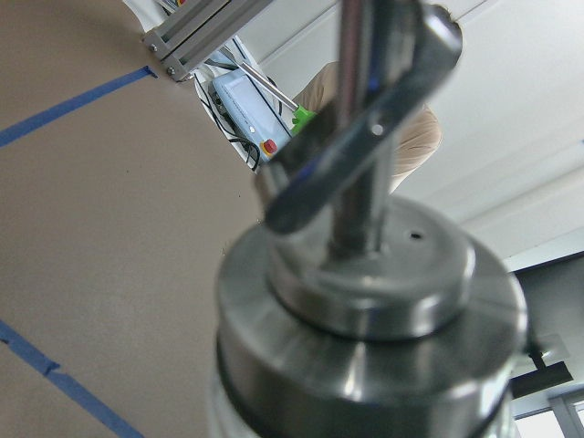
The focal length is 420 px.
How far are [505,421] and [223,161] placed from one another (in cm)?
47.5

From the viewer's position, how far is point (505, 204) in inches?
91.58

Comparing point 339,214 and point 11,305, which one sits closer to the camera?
point 339,214

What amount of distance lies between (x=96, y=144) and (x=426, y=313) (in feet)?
1.144

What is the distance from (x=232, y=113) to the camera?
85.3 cm

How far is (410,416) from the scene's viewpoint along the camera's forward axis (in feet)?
0.355

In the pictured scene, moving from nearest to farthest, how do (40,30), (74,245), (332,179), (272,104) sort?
(332,179), (74,245), (40,30), (272,104)

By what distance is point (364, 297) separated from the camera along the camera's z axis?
11.7 cm

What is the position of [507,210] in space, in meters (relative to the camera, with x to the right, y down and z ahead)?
(1.177, -0.040, 2.312)

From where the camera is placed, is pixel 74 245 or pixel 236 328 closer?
pixel 236 328

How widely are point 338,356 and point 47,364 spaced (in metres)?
0.218

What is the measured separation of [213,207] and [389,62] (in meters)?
0.400

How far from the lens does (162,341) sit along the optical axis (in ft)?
1.101

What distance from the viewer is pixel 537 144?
220.4cm

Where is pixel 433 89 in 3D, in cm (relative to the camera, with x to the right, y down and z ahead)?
(3.6, -3.3, 10.9)

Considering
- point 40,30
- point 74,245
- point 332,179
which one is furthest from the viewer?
point 40,30

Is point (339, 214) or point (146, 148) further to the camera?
point (146, 148)

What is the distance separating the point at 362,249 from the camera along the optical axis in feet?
0.422

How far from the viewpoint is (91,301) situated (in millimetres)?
300

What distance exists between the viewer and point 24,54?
357 mm

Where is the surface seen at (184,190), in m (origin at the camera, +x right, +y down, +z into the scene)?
(-0.117, -0.030, 0.456)

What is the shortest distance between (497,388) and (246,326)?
72 millimetres

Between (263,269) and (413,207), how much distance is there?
0.189 feet
